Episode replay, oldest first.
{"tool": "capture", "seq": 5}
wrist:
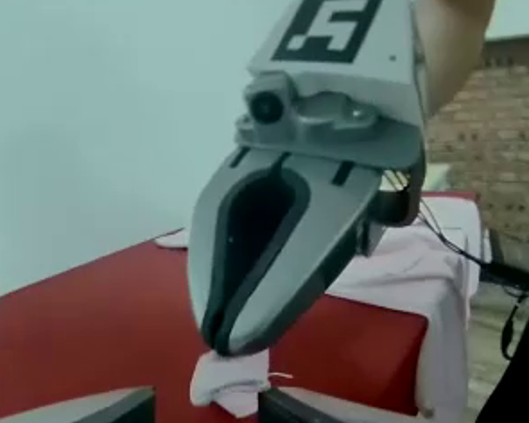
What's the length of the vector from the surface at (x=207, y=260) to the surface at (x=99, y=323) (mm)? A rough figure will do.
Around 322 millimeters.
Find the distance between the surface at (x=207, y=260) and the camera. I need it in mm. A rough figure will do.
Somewhere near 128 millimeters.
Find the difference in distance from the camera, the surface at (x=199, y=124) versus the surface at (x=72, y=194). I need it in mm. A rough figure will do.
335 millimeters, approximately.
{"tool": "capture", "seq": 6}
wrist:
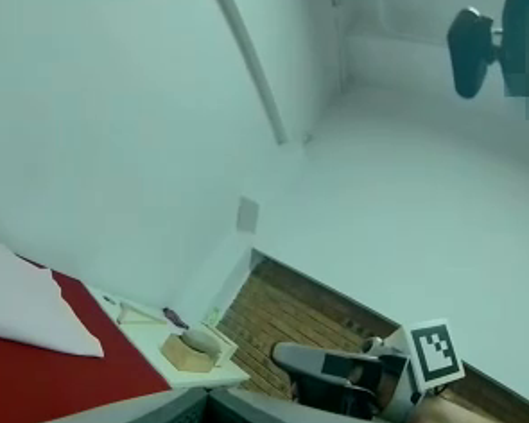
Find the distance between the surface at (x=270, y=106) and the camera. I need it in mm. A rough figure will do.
About 1635 millimeters from the camera.
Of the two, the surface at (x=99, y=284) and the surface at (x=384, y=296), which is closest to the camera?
The surface at (x=99, y=284) is the nearer one.
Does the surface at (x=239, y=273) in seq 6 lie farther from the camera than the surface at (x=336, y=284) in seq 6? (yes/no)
yes
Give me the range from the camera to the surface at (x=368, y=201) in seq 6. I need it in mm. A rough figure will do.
About 1707 millimeters from the camera.
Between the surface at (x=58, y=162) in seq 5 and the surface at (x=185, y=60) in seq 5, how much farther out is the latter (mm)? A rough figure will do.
Something like 322 millimeters.
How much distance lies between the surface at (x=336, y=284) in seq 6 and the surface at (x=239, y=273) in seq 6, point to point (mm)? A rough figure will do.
Straight line: 612 millimeters.
